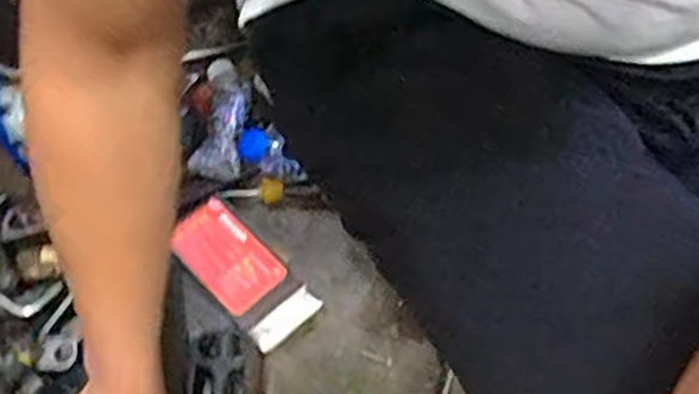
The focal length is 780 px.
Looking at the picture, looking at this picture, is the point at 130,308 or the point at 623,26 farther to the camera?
the point at 130,308

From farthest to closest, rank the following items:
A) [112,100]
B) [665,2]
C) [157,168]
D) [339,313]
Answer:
[339,313] > [157,168] > [112,100] > [665,2]

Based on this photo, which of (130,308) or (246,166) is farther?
(246,166)

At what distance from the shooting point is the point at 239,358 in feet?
2.451

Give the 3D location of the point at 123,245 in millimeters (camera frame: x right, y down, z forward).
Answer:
(-128, 27, 439)

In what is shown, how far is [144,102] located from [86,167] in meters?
0.045

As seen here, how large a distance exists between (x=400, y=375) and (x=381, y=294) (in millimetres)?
86

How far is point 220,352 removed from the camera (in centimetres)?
76.4

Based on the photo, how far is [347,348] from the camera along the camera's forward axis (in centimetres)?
78.5

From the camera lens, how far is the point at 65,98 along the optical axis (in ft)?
1.245

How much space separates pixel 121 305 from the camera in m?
0.458

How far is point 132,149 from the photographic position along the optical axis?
1.363 ft

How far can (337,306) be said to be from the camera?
31.56 inches

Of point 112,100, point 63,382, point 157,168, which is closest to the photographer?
point 112,100

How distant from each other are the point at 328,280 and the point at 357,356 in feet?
0.277

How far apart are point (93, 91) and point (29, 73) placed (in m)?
0.030

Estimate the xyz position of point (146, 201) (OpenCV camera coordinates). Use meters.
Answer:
(-0.114, 0.003, 0.438)

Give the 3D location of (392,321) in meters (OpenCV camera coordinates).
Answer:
(0.044, 0.128, 0.797)

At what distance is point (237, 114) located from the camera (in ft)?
2.883

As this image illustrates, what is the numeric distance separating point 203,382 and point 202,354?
28 millimetres

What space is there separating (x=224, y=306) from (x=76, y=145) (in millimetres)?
413

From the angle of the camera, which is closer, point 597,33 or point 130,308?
point 597,33

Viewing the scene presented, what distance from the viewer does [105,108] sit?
0.393 m
